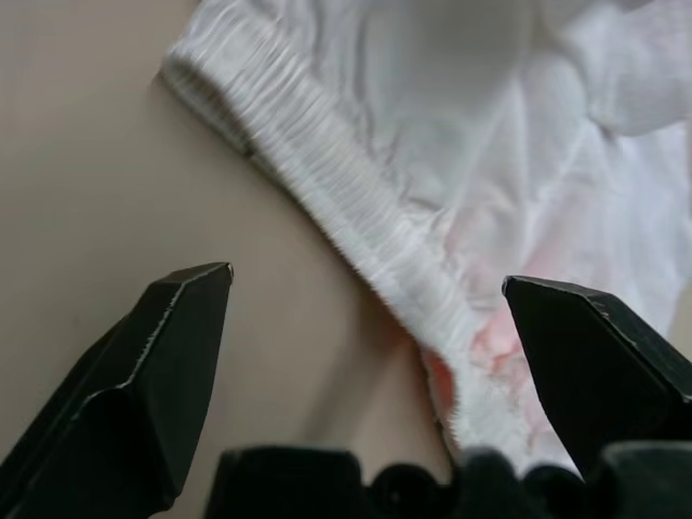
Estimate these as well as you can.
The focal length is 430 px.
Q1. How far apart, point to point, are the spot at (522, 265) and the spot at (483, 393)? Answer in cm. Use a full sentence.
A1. The estimated distance from the spot at (483, 393) to the spot at (522, 265) is 4.9 cm.

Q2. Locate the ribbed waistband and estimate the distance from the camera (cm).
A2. (347, 207), 12.1 cm

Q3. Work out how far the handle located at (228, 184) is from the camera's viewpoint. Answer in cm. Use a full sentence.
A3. There isn't a handle in this view.

